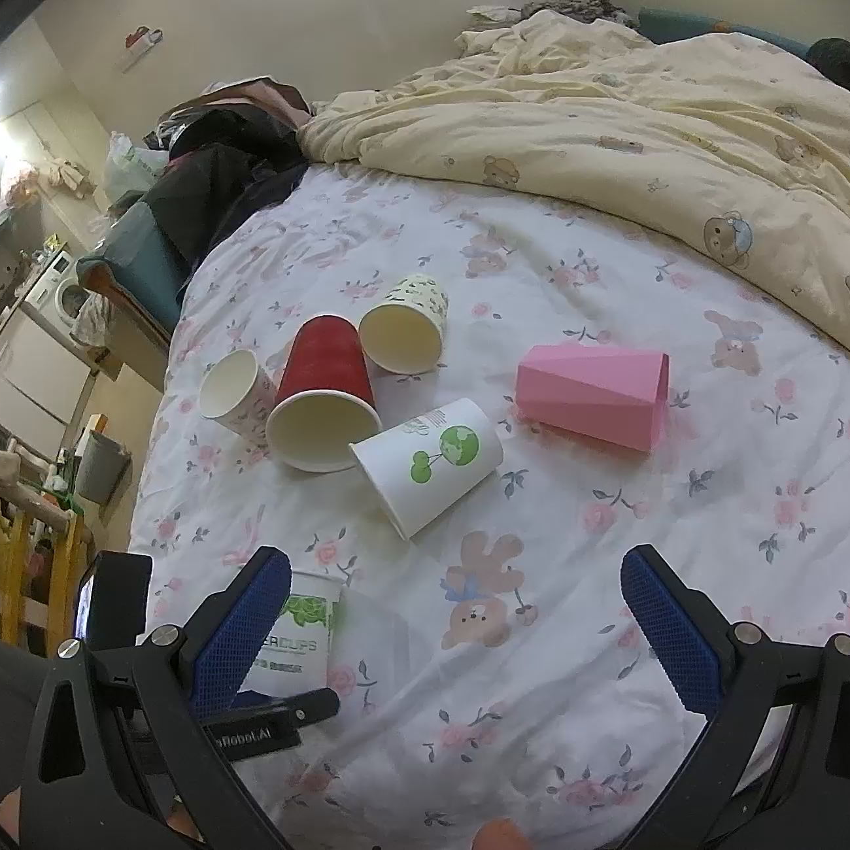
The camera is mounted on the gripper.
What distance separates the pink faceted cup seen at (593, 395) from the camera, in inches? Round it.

9 inches

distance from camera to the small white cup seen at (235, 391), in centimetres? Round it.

30 centimetres

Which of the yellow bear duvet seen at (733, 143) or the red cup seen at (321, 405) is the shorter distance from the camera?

the red cup

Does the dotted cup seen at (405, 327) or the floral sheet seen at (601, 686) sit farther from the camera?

the dotted cup

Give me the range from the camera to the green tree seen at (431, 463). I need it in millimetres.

232 millimetres

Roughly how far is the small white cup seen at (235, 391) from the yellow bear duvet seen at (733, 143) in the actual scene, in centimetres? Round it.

62 centimetres

